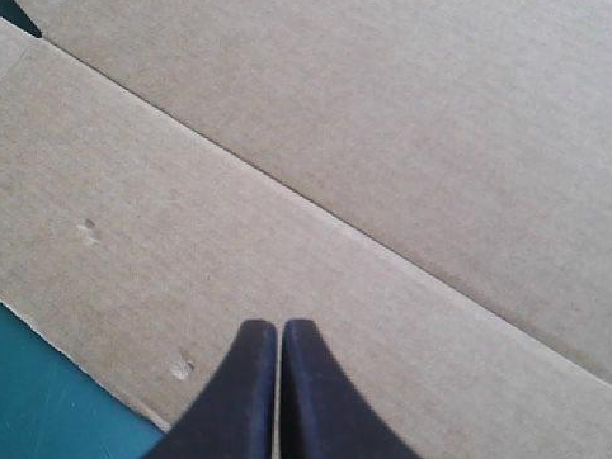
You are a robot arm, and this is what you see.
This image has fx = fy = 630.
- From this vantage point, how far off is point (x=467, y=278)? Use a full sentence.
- As far as I can tell, point (x=467, y=278) is 22.9 cm from the camera.
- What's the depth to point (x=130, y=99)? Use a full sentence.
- The distance from the camera to point (x=130, y=99) comes out to 26.0 cm.
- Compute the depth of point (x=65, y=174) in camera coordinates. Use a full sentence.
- As far as I can tell, point (x=65, y=174) is 25.4 cm from the camera.
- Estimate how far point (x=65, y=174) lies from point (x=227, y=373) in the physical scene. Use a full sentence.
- Point (x=227, y=373) and point (x=65, y=174) are 18.6 cm apart.
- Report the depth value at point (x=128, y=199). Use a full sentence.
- Looking through the camera, point (x=128, y=199) is about 24.9 cm away.
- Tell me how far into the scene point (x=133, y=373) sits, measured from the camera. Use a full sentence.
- Along the camera's viewing axis, point (x=133, y=373) is 23.3 cm out.
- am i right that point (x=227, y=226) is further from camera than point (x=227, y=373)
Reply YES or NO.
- YES.
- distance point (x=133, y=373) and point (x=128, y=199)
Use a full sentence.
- The straight-line distance between point (x=133, y=373) and point (x=128, y=199) is 6.8 cm.
